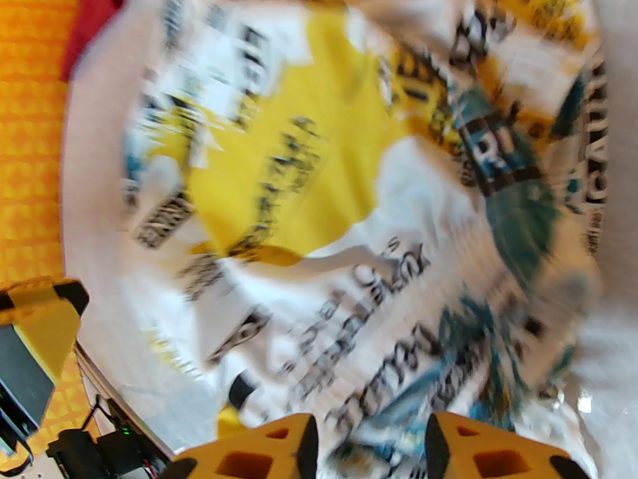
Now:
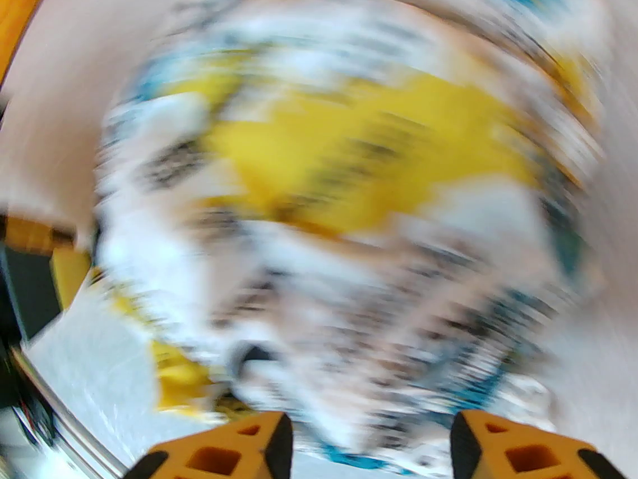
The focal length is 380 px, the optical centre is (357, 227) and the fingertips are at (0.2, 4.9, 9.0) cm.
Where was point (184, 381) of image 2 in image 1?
[231, 422]
